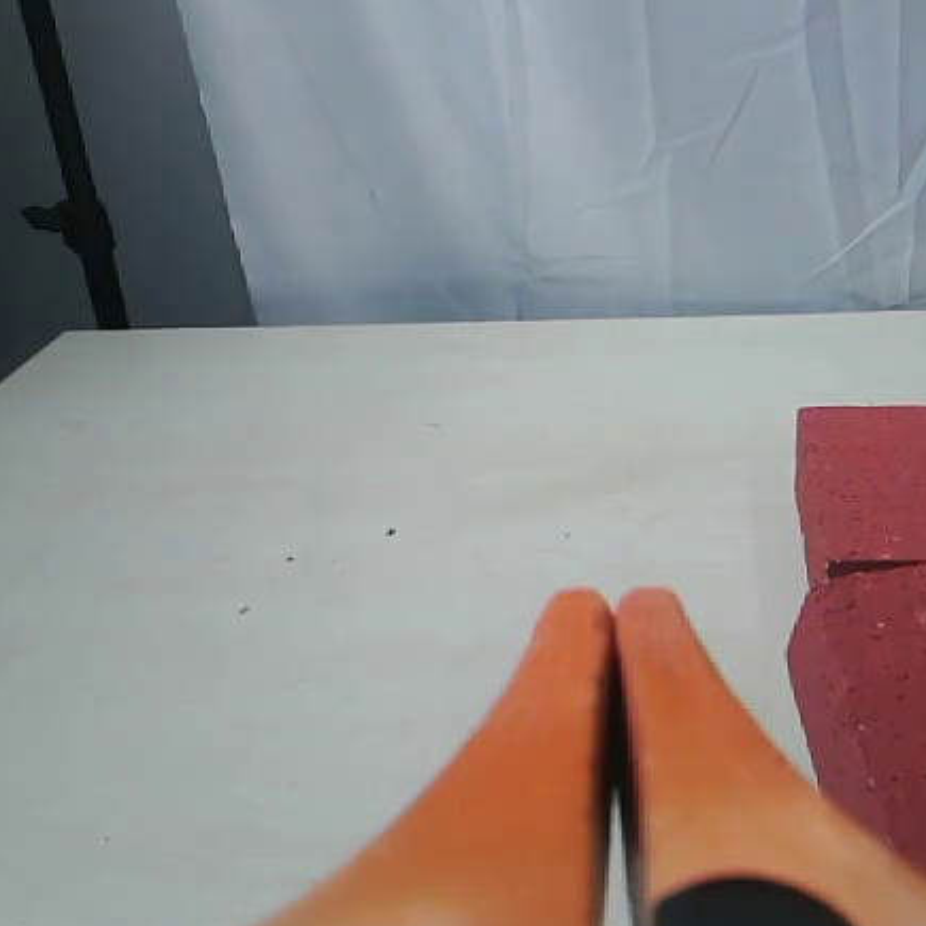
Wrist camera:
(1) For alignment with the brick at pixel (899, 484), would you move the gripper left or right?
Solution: right
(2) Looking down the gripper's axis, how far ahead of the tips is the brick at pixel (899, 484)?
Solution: 27.8 centimeters
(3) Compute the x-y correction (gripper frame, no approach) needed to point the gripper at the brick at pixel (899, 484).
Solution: 11.8 centimeters right, 10.9 centimeters down
